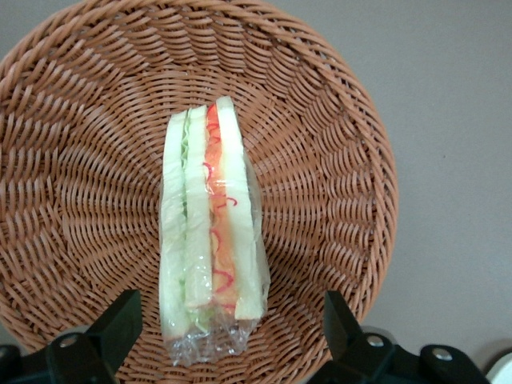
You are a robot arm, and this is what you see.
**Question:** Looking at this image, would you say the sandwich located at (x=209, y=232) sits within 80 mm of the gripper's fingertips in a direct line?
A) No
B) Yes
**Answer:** B)

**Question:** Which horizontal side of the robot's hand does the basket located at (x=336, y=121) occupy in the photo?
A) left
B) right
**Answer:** B)

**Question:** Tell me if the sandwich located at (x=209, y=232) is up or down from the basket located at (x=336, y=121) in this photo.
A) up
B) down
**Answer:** B)

